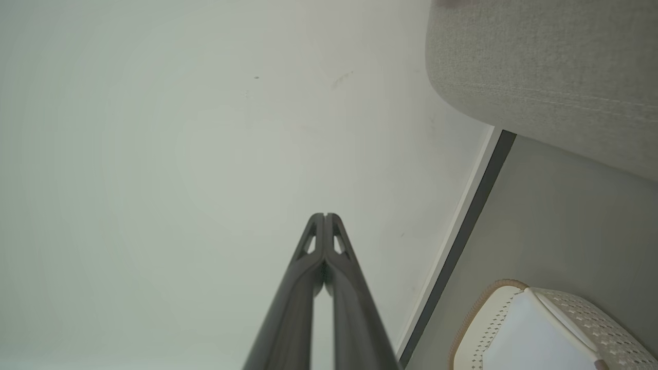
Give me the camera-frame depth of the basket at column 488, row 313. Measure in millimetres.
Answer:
It's about 436 mm away.
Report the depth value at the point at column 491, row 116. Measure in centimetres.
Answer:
It's 27.9 cm away.
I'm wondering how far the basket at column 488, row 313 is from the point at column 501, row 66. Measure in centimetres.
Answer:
About 40.9 cm, straight-line.
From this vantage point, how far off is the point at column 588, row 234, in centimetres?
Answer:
Approximately 40.3 cm.
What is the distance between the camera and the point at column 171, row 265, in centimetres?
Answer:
Estimated at 66.1 cm.
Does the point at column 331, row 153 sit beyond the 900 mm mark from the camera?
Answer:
No
